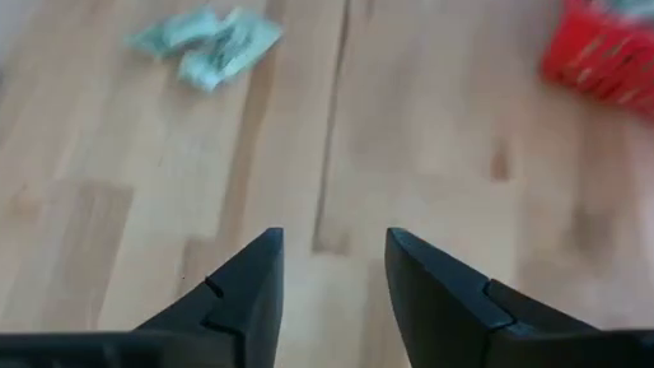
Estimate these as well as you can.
- If I'm looking through this camera, how far away is the surface at <8, 248>, in cm?
- Approximately 18.1 cm
- At what distance from the camera does the surface at <423, 224> appear, in cm?
- Approximately 18.7 cm
- Work out which of the surface at <85, 97> and the surface at <388, 316> is closer to the camera.
- The surface at <388, 316>
- Find out if the surface at <397, 209> is farther than 8.4 cm from the camera
Yes or no?
- Yes
